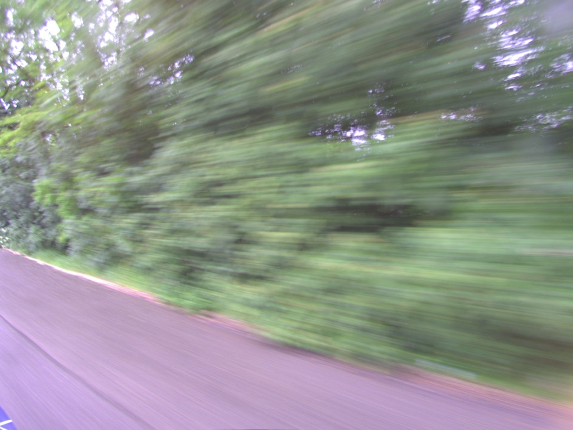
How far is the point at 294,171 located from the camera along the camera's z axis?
394cm

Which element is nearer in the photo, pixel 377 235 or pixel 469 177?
pixel 469 177

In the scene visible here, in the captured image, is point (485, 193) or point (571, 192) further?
point (485, 193)

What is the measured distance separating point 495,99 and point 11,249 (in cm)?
1993

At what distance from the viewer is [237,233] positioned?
4.59m

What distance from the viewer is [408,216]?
5664 mm

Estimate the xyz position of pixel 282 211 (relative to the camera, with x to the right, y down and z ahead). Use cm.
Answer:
(-6, -4, 444)

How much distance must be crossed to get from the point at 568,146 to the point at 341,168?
2.47 metres

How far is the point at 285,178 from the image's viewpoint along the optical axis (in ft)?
12.6

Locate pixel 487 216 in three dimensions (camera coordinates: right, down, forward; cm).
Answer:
(227, 2, 423)

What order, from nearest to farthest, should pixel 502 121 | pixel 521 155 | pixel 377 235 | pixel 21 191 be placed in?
pixel 521 155, pixel 377 235, pixel 502 121, pixel 21 191

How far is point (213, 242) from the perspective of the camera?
187 inches

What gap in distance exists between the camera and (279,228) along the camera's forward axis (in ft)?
13.3

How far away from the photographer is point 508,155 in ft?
11.2

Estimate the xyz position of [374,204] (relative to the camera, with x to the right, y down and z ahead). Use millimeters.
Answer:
(963, -118, 4051)

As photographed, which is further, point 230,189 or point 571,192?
point 230,189

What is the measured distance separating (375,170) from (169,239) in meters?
3.66

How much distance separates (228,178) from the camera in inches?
192

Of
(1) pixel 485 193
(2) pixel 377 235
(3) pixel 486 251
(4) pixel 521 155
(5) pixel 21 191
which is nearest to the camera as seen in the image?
(3) pixel 486 251

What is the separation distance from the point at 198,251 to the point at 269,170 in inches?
94.5

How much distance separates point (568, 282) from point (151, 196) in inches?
215

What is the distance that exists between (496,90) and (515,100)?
36 cm

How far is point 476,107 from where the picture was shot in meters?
3.17
